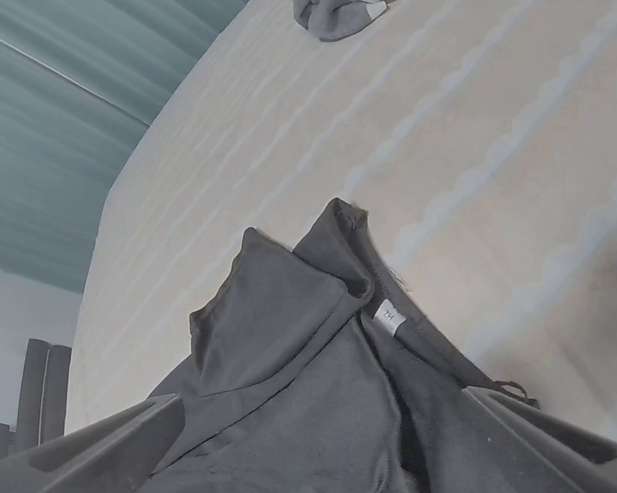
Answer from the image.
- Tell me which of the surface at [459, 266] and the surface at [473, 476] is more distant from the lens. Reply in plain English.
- The surface at [459, 266] is more distant.
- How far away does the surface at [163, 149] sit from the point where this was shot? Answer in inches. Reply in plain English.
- Roughly 30.5 in from the viewpoint.
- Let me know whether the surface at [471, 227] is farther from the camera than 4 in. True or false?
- True
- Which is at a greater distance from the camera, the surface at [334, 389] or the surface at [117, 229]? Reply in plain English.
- Probably the surface at [117, 229].
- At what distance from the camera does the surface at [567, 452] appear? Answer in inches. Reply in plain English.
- I'd say 1.8 in.
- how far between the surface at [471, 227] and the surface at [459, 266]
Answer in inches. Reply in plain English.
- ~1.0 in
